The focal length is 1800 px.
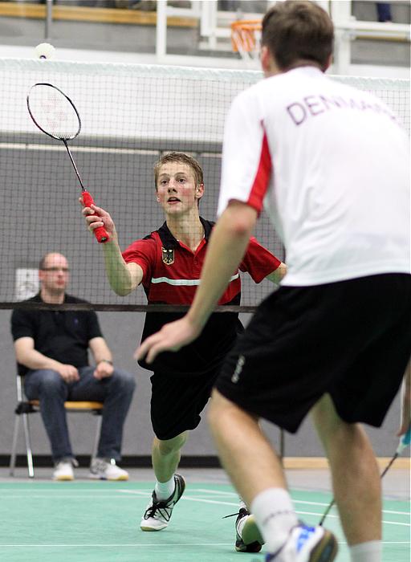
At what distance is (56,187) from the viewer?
49.3ft

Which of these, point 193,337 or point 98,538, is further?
point 98,538

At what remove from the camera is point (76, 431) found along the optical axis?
1539cm

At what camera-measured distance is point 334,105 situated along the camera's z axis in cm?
442

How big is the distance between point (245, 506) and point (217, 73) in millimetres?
5531

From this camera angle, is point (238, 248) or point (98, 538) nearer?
point (238, 248)

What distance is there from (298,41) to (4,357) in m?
11.0

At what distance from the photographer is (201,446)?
15558mm

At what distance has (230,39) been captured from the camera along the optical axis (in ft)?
59.1

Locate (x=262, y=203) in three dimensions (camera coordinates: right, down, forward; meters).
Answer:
(0.14, -0.19, 4.32)

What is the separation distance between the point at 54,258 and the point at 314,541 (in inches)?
396

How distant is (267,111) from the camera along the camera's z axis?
4.33m

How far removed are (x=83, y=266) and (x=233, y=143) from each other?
10.8 m

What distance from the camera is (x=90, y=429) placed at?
15442 millimetres

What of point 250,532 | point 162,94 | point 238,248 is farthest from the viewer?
point 162,94

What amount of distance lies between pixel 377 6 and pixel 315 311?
15.4 metres

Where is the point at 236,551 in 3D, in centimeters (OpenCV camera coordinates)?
(13, 114, 762)

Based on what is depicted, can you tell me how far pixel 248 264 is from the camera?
321 inches

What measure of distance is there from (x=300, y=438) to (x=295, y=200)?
11670 millimetres

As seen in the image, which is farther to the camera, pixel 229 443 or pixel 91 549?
pixel 91 549

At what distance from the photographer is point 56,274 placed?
539 inches

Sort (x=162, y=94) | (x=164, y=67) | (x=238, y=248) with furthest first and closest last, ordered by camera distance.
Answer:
(x=162, y=94) > (x=164, y=67) > (x=238, y=248)

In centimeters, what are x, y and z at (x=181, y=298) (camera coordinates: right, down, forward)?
(-12, 8, 872)
